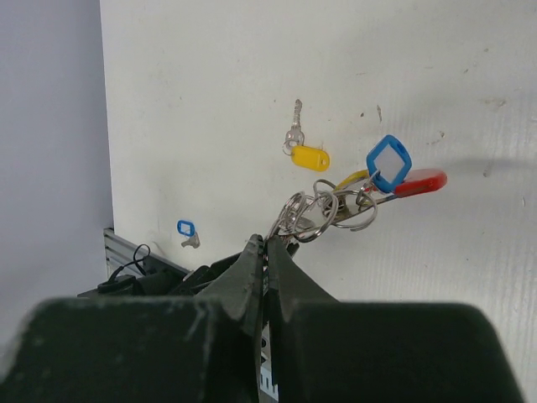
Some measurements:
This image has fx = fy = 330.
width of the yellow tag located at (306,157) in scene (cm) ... 2.2
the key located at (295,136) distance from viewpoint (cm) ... 35.3
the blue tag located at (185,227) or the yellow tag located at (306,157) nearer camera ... yellow tag
